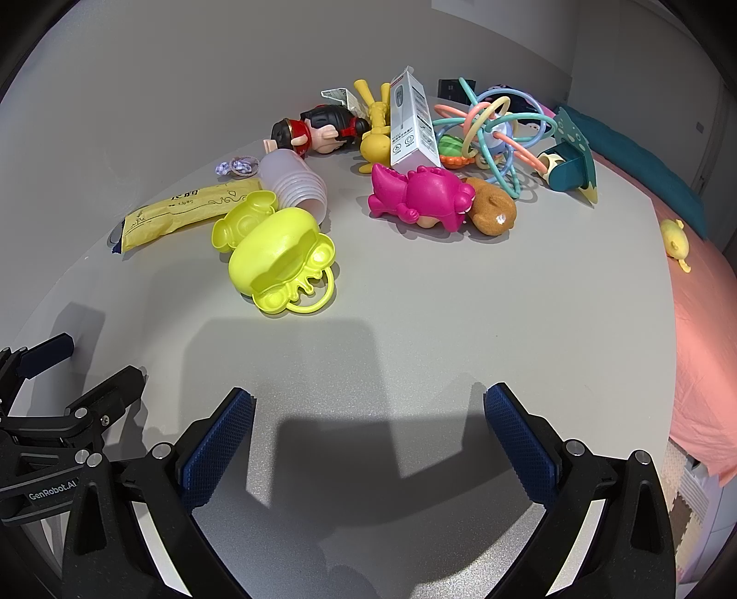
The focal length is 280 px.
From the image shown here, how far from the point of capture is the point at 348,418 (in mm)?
124

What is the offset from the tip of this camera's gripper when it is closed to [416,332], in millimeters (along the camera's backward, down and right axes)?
(-21, -25, 24)

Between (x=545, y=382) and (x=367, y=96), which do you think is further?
(x=367, y=96)

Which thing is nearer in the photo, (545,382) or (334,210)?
(545,382)

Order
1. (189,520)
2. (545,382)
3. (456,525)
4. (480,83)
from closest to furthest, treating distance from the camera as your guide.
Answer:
(189,520) → (456,525) → (545,382) → (480,83)

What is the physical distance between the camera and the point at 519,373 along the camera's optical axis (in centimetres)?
13.5

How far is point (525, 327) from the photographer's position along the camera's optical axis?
0.501ft

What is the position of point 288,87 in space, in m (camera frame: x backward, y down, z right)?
(-0.311, -0.328, -0.118)

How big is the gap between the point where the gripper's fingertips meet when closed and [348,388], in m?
0.011

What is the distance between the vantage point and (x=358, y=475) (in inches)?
4.29

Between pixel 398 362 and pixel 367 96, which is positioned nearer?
pixel 398 362

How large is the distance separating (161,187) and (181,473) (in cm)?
33.8

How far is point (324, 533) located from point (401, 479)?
1.67 inches

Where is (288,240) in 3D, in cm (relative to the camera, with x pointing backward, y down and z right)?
(-13.9, -3.6, -4.1)

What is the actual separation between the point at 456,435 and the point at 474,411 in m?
0.015

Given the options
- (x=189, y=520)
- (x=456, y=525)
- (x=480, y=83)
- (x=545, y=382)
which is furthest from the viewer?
(x=480, y=83)

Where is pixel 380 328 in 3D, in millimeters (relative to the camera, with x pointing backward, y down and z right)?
(-151, 10, 6)

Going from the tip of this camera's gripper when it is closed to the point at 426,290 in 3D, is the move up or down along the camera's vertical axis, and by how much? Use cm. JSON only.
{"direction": "up", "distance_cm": 4.9}

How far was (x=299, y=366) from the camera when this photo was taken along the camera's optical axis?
0.137 m

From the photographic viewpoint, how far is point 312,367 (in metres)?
0.137

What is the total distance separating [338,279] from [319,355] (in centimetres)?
5.0

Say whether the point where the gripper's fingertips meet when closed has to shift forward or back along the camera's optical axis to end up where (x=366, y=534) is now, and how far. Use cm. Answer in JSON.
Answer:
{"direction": "back", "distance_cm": 3.6}

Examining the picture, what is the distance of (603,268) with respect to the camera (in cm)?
18.8

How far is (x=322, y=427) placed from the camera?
121 millimetres

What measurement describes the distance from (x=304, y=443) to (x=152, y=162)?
0.344m

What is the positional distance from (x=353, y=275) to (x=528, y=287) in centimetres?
11.8

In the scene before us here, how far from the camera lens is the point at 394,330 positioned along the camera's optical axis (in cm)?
15.1
